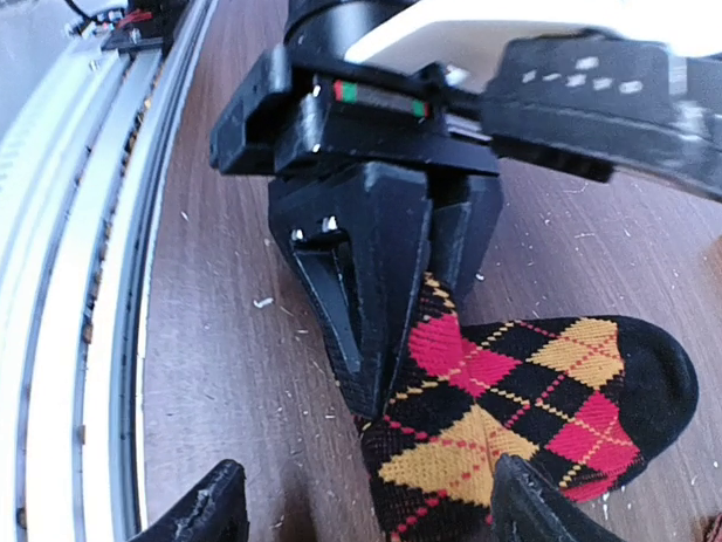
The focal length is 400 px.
Given the surface at x=324, y=128 and the surface at x=509, y=392, return the one farther from the camera.
Answer: surface at x=509, y=392
quick q: the surface at x=243, y=366 under 0.1 m from the cam? Answer yes or no.
Answer: no
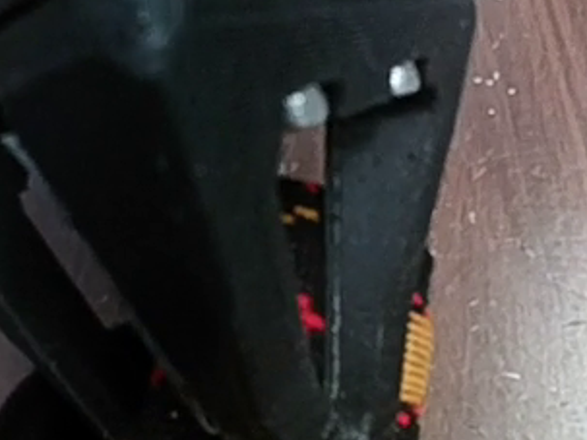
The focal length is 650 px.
Given the surface at x=403, y=299 and the surface at x=475, y=223, return the one farther from the camera.
Answer: surface at x=475, y=223
quick q: the surface at x=469, y=400 under 0.06 m from the cam? Answer yes or no.
Answer: no
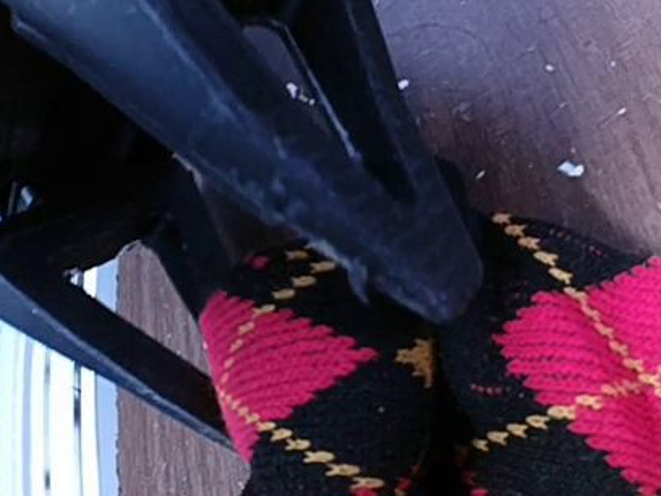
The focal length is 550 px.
Given the surface at x=530, y=297 and the surface at x=460, y=62, return the one farther from the camera.
Answer: surface at x=460, y=62
quick q: the surface at x=653, y=376 under 0.2 m from the cam? Answer yes or no.
Answer: yes
